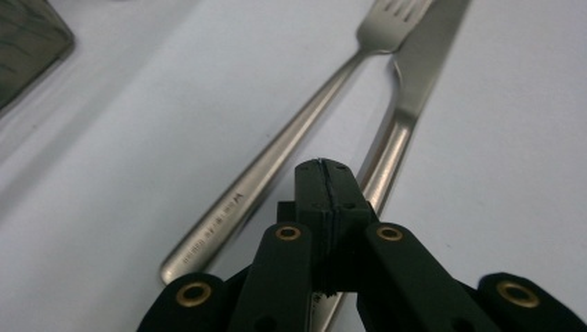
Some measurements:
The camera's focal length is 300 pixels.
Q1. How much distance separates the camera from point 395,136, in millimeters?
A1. 125 millimeters

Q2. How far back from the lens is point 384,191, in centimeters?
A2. 11 centimeters

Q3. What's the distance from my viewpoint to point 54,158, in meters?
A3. 0.11 meters

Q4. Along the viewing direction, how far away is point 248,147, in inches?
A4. 5 inches

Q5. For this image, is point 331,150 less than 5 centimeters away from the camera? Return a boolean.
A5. False

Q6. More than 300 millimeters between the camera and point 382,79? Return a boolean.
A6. False

